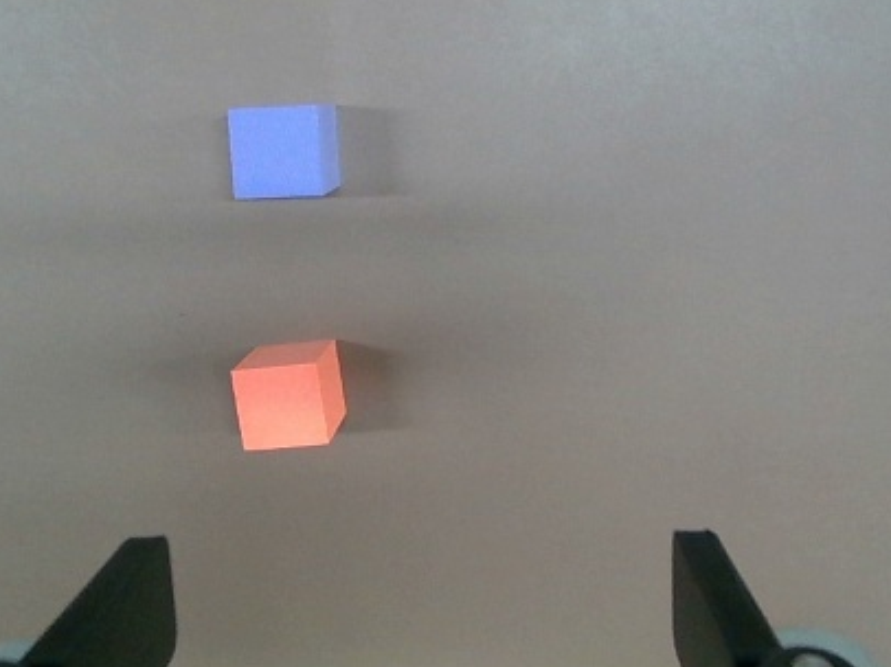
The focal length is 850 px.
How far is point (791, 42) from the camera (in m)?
0.592
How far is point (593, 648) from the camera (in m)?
0.689
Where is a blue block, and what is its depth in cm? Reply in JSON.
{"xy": [282, 145], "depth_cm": 55.9}
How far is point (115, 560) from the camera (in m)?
0.152
